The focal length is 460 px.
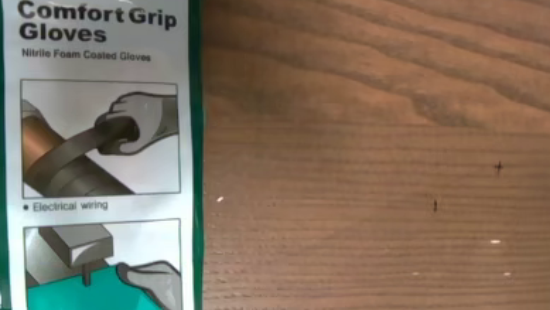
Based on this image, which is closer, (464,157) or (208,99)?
(208,99)

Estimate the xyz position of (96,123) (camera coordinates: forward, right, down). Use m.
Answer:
(0.151, -0.060, -0.010)

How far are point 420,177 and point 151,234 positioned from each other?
0.121 m

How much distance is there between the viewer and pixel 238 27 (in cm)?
18.2

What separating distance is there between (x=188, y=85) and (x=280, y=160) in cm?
4.9

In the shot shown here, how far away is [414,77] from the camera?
0.677 feet

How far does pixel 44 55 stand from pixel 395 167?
5.71 inches

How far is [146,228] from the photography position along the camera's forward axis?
6.14 inches

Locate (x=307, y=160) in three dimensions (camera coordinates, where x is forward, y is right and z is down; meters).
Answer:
(0.192, 0.013, 0.003)

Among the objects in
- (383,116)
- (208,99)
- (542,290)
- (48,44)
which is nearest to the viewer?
(48,44)

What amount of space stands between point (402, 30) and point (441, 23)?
0.020 metres

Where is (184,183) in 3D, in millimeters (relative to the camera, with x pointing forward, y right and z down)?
(162, -32, 10)

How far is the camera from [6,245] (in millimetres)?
139

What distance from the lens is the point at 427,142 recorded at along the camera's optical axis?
0.209 meters

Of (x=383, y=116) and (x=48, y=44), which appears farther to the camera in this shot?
(x=383, y=116)

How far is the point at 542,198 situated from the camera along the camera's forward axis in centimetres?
23.0

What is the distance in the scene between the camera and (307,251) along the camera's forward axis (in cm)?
19.3

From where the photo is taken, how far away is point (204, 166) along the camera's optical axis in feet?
0.586

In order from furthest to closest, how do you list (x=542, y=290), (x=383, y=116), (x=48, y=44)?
(x=542, y=290) > (x=383, y=116) > (x=48, y=44)

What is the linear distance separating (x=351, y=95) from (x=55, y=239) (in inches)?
5.01

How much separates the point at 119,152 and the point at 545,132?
198mm

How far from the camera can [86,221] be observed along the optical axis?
0.487 feet

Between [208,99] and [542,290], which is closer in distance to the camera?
[208,99]
